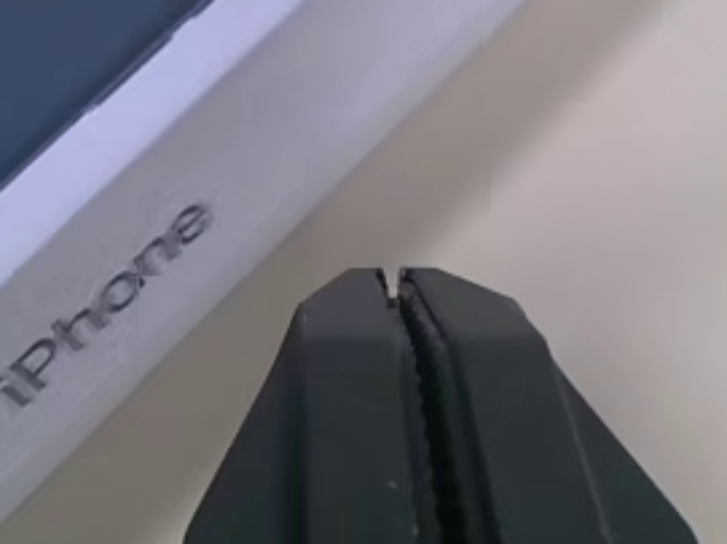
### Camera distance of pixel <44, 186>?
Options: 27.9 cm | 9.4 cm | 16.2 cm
9.4 cm

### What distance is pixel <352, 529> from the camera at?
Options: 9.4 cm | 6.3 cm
6.3 cm

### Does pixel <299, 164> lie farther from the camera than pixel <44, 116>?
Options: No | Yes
Yes

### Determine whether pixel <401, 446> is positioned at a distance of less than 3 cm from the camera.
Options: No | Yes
No

